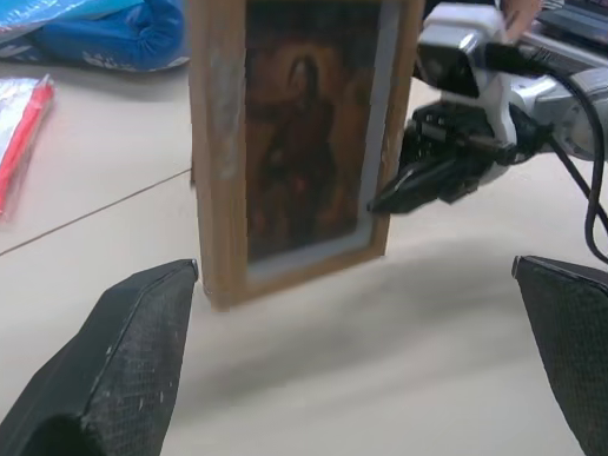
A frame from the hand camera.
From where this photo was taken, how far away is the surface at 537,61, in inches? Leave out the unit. 10.1
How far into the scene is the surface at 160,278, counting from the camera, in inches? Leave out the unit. 3.3
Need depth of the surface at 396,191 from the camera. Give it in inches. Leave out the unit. 11.1
